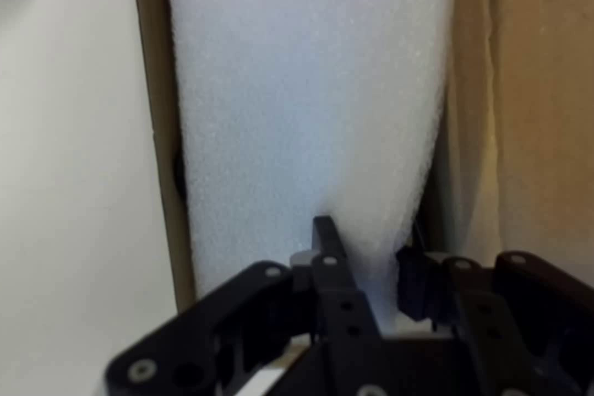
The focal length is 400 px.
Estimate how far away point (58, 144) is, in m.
0.227
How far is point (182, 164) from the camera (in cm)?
22.0
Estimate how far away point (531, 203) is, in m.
0.203
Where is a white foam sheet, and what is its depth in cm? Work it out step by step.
Location: (311, 75)
Edges: (186, 165), (428, 165)
Size in pixels = 428 - 186 = 242 px
Actual size: about 11.9 cm
Distance from the camera = focal length * actual size / size in pixels = 400 * 11.9 / 242 = 19.7 cm
